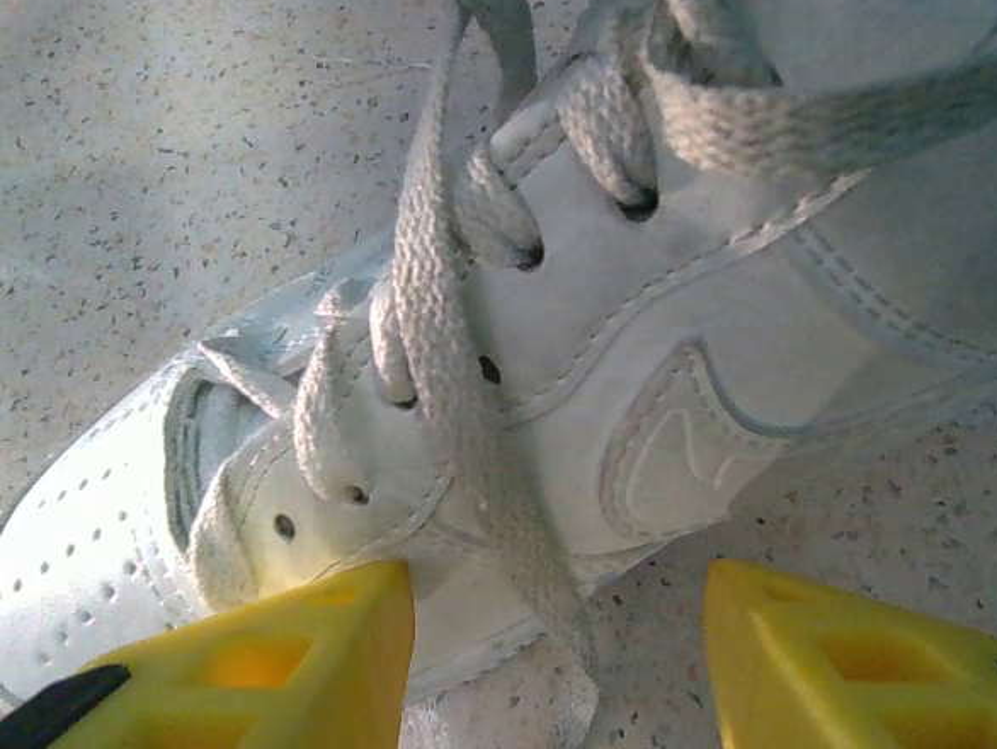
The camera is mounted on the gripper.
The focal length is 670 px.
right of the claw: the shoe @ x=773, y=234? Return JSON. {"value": true}
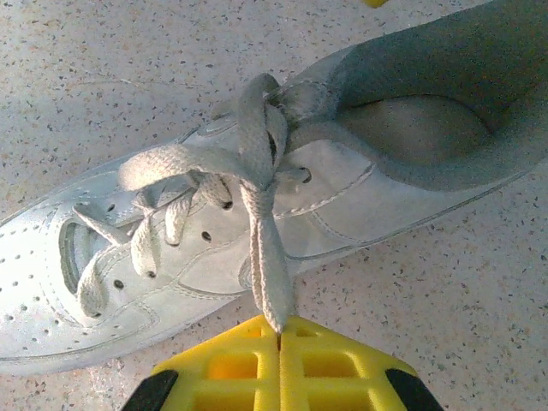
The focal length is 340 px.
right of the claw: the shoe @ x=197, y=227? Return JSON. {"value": false}
